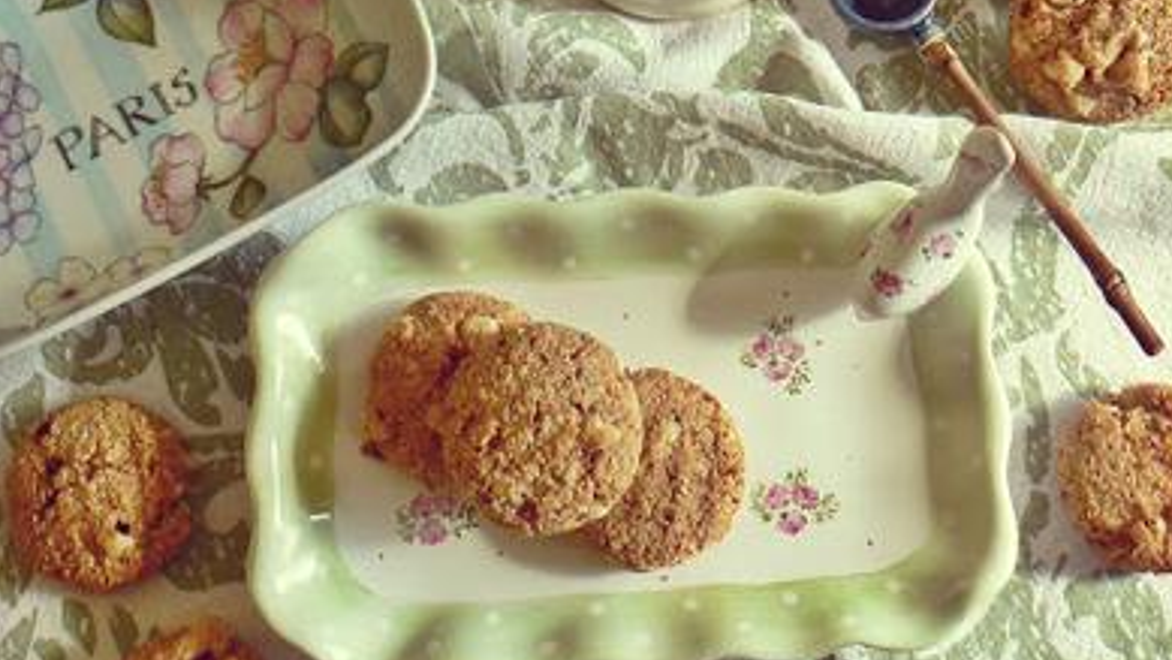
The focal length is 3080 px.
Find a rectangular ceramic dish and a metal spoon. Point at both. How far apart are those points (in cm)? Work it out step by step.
Rectangular ceramic dish: pixel (682, 305), depth ≈ 84.8 cm
Metal spoon: pixel (908, 10), depth ≈ 88.3 cm
Offset in the image plane ≈ 10.4 cm
Depth offset = 88.3 − 84.8 = 3.5 cm
Distance = √(offset in the image plane² + depth offset²) = √(10.4² + 3.5²) = 11.0 cm
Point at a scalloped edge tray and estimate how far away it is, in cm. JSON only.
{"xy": [604, 616], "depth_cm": 81.2}
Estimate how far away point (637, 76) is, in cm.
87.8
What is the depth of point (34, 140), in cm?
87.6
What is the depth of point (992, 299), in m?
0.830
